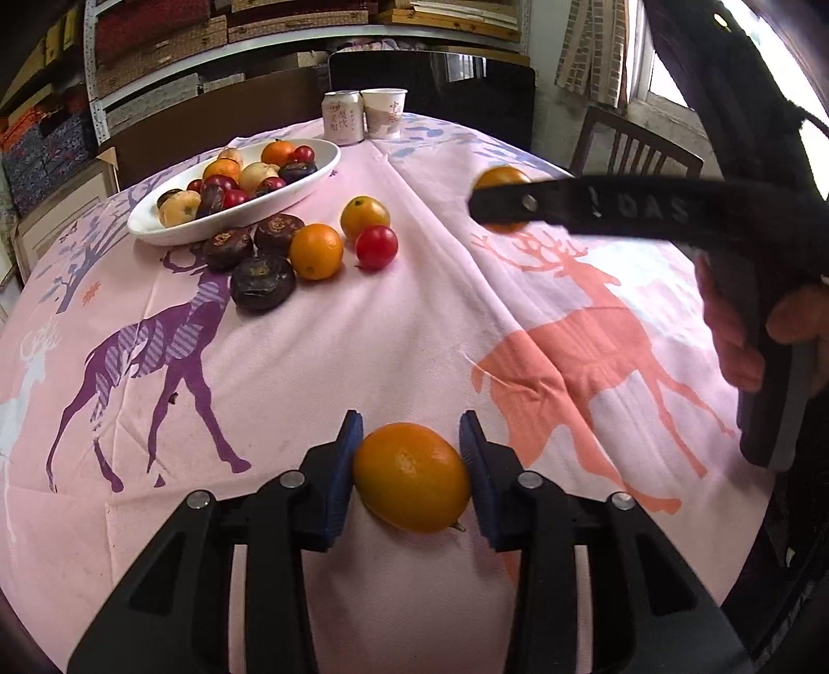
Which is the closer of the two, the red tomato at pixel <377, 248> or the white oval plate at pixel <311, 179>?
The red tomato
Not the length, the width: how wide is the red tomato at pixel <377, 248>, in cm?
2.9 centimetres
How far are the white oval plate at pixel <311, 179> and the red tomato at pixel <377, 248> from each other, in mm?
112 millimetres
